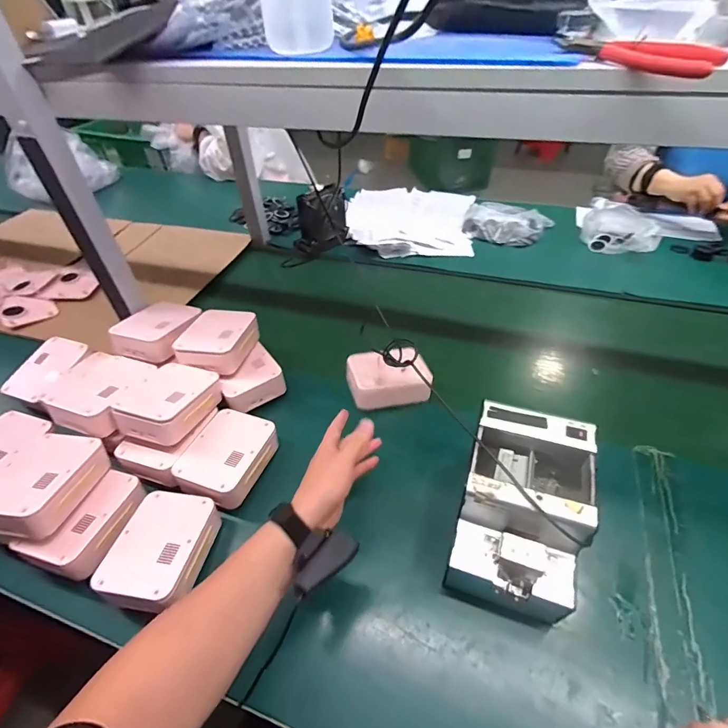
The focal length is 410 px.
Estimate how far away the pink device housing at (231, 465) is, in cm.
58.6
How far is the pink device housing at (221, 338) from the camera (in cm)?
68.1
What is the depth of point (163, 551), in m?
0.48
